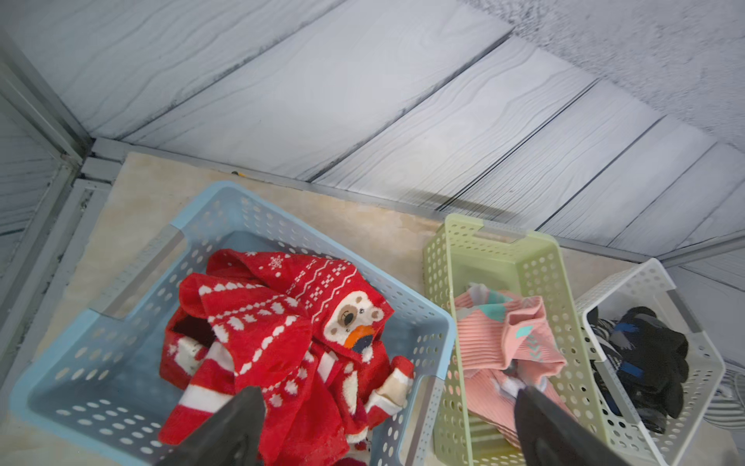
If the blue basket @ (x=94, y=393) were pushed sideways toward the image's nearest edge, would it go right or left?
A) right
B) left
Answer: B) left
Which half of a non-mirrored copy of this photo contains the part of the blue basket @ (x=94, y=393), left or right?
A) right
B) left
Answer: B) left
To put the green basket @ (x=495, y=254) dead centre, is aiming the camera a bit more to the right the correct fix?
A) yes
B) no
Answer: A) yes
